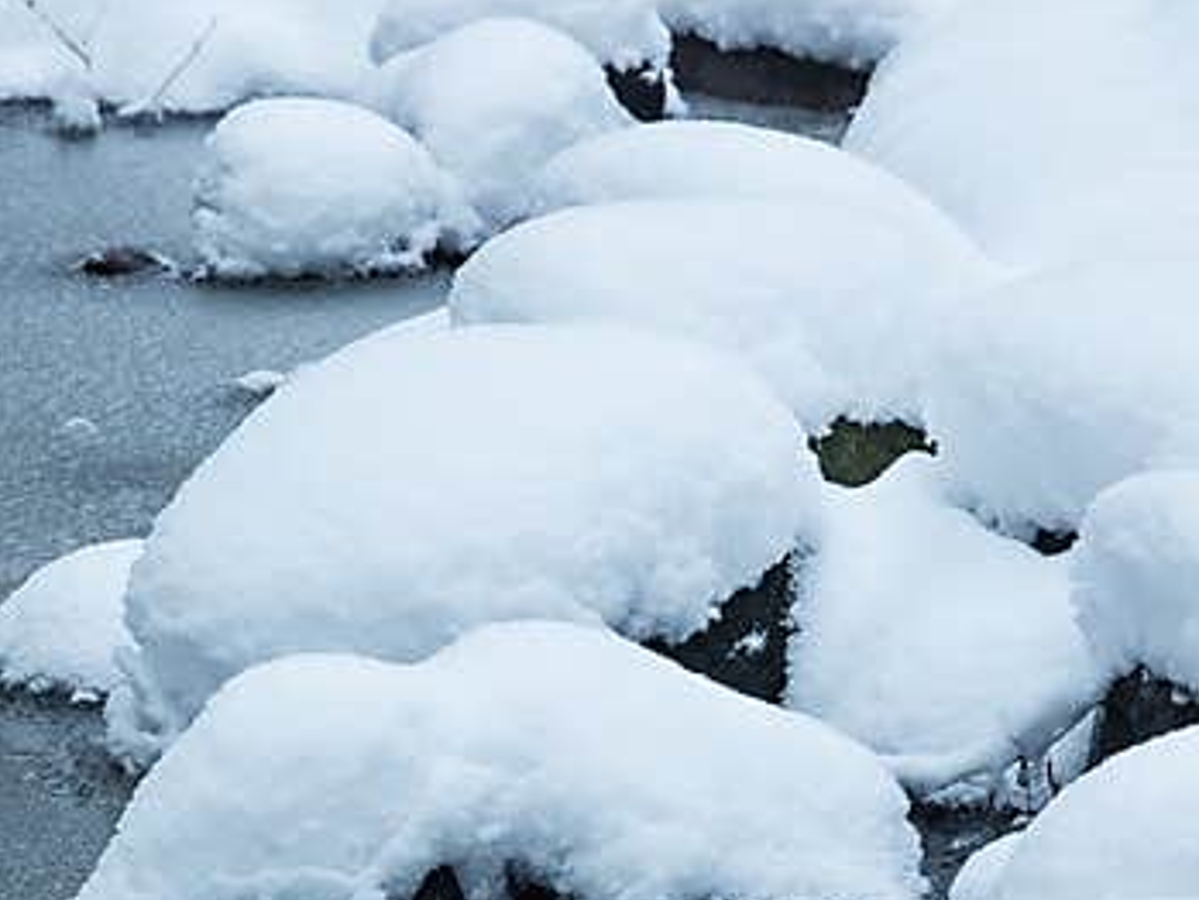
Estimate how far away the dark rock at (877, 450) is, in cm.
888.3
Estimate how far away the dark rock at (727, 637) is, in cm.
787.1
